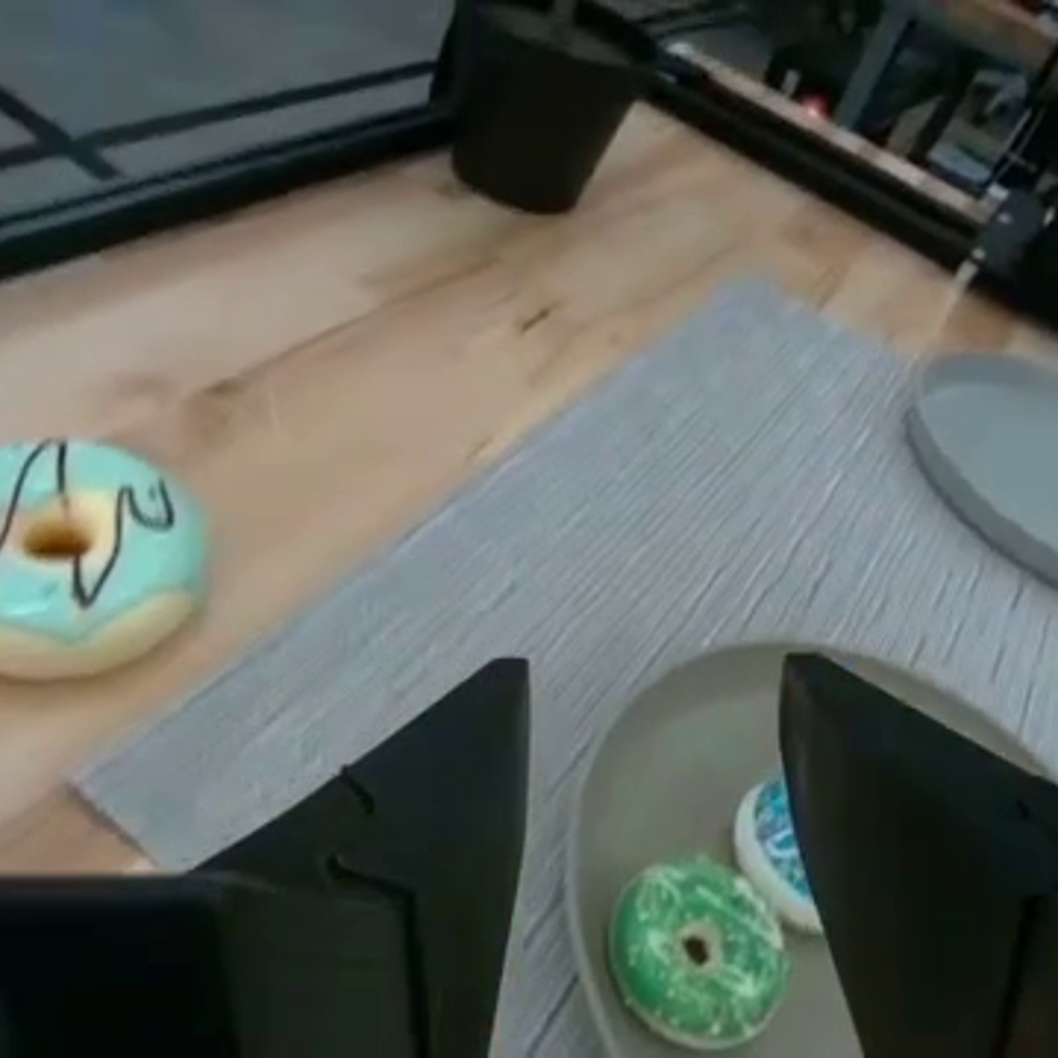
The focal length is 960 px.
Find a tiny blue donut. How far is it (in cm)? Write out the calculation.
Location: (768, 856)
Opposite edges: (752, 792), (787, 923)
Size in the image = √((787 − 752)² + (923 − 792)²) = 136 px
Actual size ≈ 3.8 cm
Depth = focal length × actual size ÷ size in the image = 960 × 3.8 ÷ 136 = 26.8 cm
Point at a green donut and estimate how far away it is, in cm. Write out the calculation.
Location: (697, 941)
Opposite edges: (620, 903), (774, 1005)
Size in the image = √((774 − 620)² + (1005 − 903)²) = 185 px
Actual size ≈ 4.7 cm
Depth = focal length × actual size ÷ size in the image = 960 × 4.7 ÷ 185 = 24.4 cm
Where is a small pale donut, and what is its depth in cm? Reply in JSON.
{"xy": [51, 533], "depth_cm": 28.7}
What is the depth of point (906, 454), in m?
0.508
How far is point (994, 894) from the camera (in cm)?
6.2
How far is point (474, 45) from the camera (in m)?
0.515
